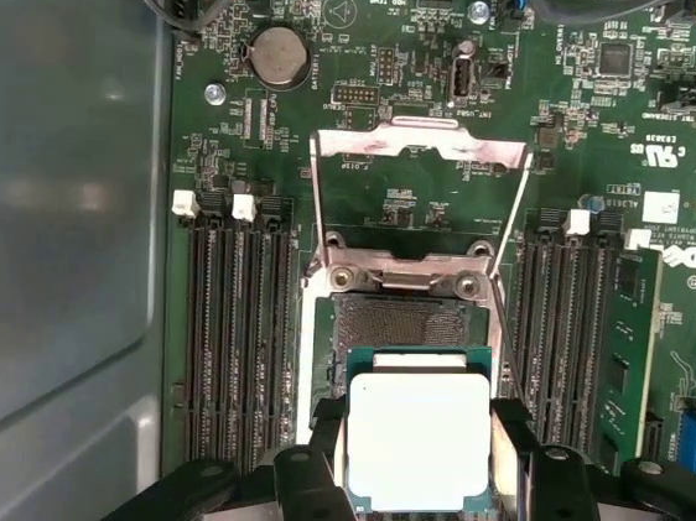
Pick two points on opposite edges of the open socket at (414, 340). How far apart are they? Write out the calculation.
Physical size: about 5.8 cm
Endpoints: (335, 342), (486, 340)
Size in the image = sqrt((486 - 335)^2 + (342 - 340)^2) = 151 px
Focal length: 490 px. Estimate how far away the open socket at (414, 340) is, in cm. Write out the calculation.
Depth = focal length * physical size / size in the image = 490 * 5.8 / 151 = 18.8 cm
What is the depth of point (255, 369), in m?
0.190
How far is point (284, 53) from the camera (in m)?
0.177
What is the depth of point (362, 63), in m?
0.183
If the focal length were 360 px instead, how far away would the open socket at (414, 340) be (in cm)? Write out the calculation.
Depth = focal length * physical size / size in the image = 360 * 5.8 / 151 = 13.8 cm
